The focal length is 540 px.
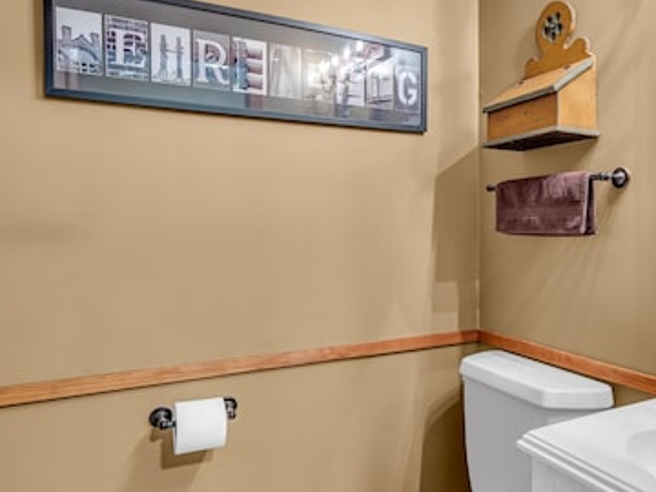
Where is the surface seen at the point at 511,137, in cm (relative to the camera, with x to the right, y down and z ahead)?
(53, -32, 149)

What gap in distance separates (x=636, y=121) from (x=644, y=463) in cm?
82

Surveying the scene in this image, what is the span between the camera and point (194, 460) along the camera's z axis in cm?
160

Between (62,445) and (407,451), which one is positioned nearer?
(62,445)

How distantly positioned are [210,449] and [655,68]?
5.03 ft

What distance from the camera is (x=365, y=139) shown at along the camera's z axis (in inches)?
68.3

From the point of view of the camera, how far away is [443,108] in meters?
1.84

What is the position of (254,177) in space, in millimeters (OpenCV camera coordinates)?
(-200, -200, 1620)

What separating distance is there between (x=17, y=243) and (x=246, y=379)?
2.19 ft

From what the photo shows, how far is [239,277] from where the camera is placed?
1.62 meters

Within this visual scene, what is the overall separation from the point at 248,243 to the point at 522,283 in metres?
0.87

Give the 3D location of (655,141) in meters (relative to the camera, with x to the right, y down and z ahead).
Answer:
(0.81, -0.26, 1.21)

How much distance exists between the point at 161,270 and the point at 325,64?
0.77 meters

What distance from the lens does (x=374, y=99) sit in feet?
5.68

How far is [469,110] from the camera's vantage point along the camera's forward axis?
6.15 feet

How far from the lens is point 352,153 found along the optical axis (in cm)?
172

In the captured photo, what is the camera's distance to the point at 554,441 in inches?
37.3

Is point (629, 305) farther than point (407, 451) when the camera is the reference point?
No

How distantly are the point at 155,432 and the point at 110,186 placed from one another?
66 centimetres

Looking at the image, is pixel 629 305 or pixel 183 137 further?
pixel 183 137

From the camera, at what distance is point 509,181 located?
5.27 ft
